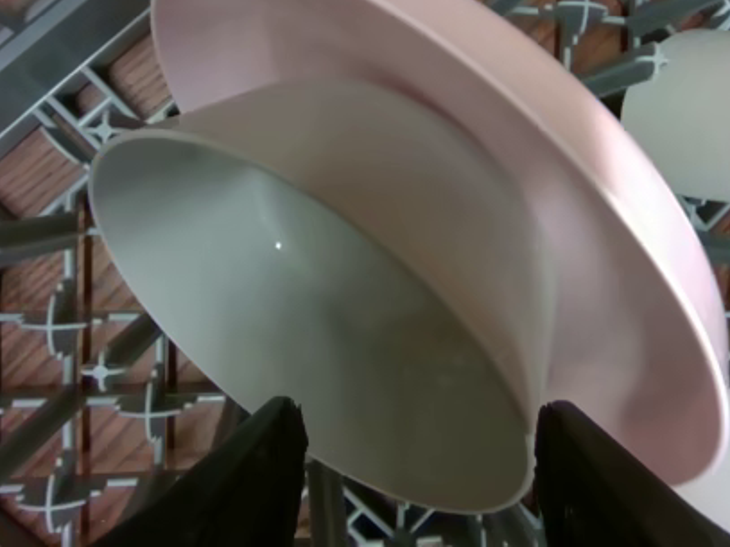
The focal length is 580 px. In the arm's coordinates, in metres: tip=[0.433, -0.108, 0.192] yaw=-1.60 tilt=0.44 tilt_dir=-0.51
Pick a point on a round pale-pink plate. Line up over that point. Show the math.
Round pale-pink plate: pixel (277, 9)
Spot straight below the gripper: (359, 323)
Error right in the image ~ -0.023 m
Error up in the image ~ 0.080 m
Image right, in the arm's axes = (cos(yaw), sin(yaw)) = (cos(-1.60), sin(-1.60)) = (-0.029, -1.000)
Image up, in the arm's axes = (-sin(yaw), cos(yaw)) = (1.000, -0.029)
Move = error right * image right + error up * image up = -0.023 * (-0.029, -1.000) + 0.080 * (1.000, -0.029) = (0.081, 0.021) m
Goal = tip + move = (0.433, -0.108) + (0.081, 0.021) = (0.514, -0.087) m
Length of the move = sqrt(0.081**2 + 0.021**2) = 0.084 m
Already lined up (within 0.02 m)? 0.084 >= 0.02, so no
